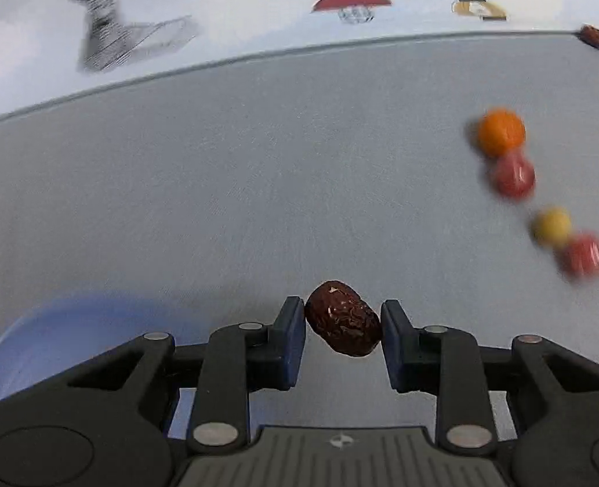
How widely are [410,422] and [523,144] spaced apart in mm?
226

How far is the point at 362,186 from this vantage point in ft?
0.942

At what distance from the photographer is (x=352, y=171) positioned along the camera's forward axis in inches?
11.52

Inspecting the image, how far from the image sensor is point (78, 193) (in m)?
0.290

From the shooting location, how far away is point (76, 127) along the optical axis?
0.318 m

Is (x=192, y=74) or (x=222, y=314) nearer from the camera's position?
(x=222, y=314)

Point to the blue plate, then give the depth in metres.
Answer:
(28,356), 0.222 metres

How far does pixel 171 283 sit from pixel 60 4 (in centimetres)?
33.8

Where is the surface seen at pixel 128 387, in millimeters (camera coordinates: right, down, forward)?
(-33, 28, 76)

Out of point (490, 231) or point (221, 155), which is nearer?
point (490, 231)

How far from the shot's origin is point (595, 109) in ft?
1.033

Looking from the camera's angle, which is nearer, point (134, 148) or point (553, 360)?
point (553, 360)

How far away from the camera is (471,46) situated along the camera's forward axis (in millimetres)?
349

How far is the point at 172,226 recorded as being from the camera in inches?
10.95

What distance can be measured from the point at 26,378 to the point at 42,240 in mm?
101

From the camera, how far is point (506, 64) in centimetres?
33.8

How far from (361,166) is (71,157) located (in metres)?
0.226

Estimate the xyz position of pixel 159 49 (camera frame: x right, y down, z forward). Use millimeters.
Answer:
(-133, -174, 355)
